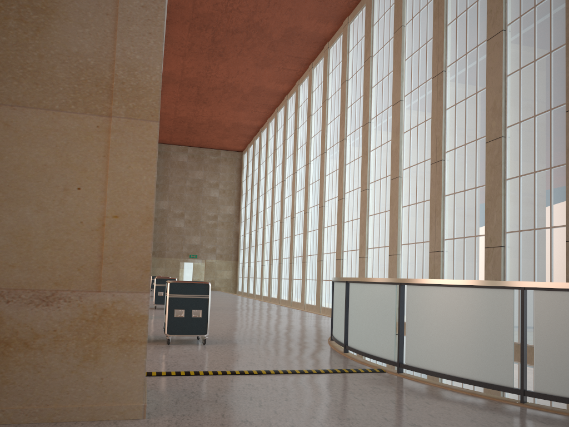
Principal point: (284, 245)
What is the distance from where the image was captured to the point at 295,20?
29795mm

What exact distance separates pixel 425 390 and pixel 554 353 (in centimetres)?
197

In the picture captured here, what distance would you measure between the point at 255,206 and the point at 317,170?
780 inches

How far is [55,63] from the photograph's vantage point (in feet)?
18.8

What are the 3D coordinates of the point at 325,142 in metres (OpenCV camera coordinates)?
(2.68, -6.72, 31.88)

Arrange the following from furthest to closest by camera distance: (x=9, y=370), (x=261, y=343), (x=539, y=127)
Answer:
1. (x=539, y=127)
2. (x=261, y=343)
3. (x=9, y=370)

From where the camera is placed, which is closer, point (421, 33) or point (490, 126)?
point (490, 126)

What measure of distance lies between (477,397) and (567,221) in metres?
7.77

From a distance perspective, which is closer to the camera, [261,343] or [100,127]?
[100,127]

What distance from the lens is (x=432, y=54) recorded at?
2019cm

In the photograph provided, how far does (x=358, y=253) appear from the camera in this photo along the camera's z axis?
26.2 metres

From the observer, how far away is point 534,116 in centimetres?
1448

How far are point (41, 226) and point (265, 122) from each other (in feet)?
149

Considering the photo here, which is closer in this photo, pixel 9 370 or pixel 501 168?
pixel 9 370

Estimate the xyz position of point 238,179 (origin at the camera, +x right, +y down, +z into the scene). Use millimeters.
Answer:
(-5781, -8275, 61268)

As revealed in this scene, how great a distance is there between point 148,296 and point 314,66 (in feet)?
106

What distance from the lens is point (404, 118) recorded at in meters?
22.1

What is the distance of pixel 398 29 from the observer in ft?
74.9

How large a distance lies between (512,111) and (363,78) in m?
12.7

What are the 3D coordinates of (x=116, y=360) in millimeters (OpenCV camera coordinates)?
(-1937, 1327, 5686)

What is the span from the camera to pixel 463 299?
7.95 meters

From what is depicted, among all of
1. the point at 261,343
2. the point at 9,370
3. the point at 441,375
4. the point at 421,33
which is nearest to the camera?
the point at 9,370

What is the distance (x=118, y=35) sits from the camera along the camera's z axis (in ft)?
19.3
